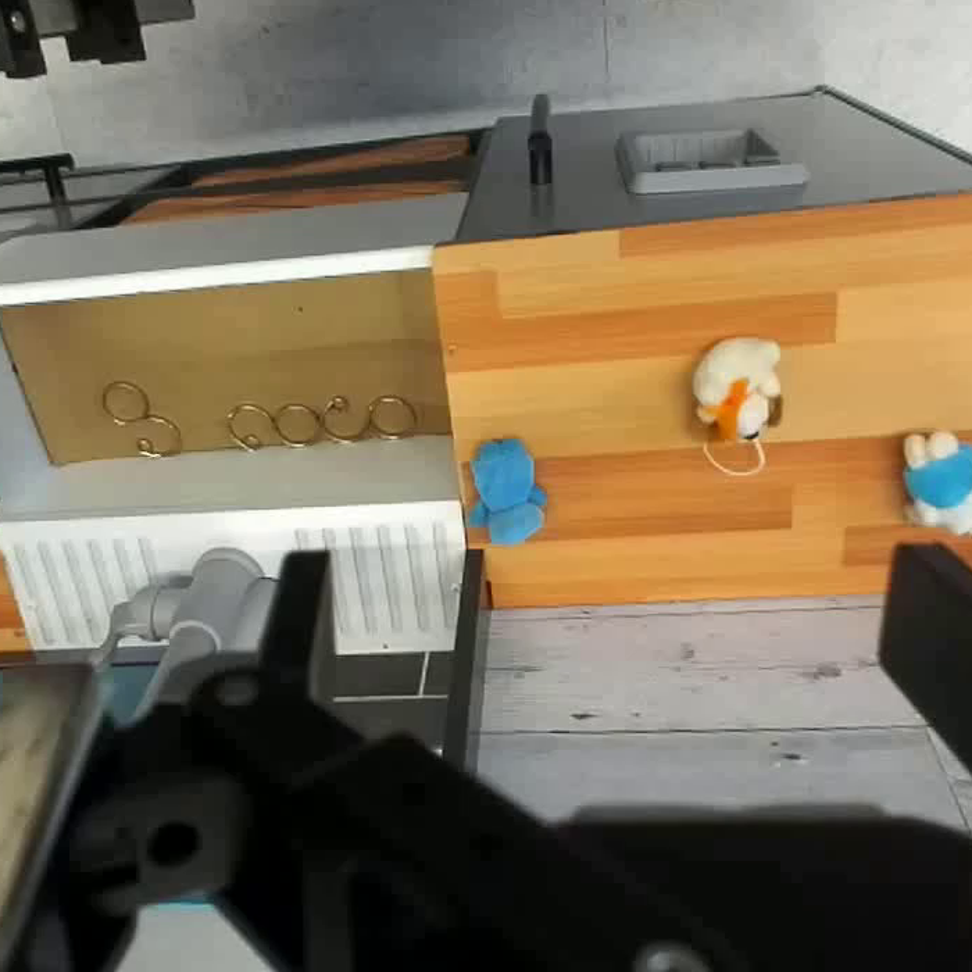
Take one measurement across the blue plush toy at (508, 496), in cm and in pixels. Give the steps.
True span ≈ 6.6 cm
Edges: (507, 545), (510, 439)
Span in pixels = √((510 - 507)² + (545 - 439)²) = 106 px
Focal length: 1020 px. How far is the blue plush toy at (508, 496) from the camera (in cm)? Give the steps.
Distance = focal length · true span / span in pixels = 1020 · 6.6 / 106 = 63.5 cm
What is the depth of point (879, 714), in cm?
56.2
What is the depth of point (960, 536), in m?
0.627
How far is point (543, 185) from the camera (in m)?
0.720
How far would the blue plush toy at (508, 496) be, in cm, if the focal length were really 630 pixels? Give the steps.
Distance = focal length · true span / span in pixels = 630 · 6.6 / 106 = 39.2 cm
